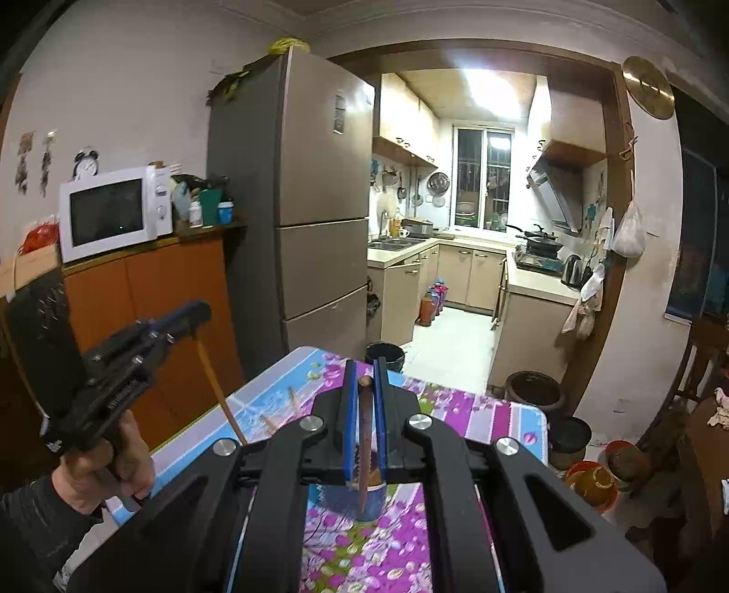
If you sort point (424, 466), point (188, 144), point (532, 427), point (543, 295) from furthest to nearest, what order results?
point (543, 295), point (188, 144), point (532, 427), point (424, 466)

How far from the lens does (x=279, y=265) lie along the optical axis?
0.962 metres

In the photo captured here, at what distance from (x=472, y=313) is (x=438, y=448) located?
324.4cm

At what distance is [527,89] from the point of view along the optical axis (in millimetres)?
1553

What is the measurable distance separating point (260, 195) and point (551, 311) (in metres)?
1.598

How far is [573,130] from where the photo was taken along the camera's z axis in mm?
999

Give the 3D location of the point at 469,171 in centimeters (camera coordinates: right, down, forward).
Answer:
(130.0, -164.7, 309.6)

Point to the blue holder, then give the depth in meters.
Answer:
(372, 502), 0.331 meters

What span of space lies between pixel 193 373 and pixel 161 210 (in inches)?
24.98

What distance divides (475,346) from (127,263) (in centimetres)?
249.9

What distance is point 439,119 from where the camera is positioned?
9.529ft

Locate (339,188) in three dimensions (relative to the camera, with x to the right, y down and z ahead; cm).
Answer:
(-11.2, -47.5, 109.7)

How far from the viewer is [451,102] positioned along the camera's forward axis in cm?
231.2

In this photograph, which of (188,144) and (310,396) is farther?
(188,144)

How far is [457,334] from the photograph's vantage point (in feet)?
8.509

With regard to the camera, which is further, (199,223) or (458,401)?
(199,223)

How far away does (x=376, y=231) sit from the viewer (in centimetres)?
275.6

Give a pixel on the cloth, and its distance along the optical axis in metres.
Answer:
(456, 406), 0.650 metres

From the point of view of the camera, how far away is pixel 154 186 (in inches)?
24.17
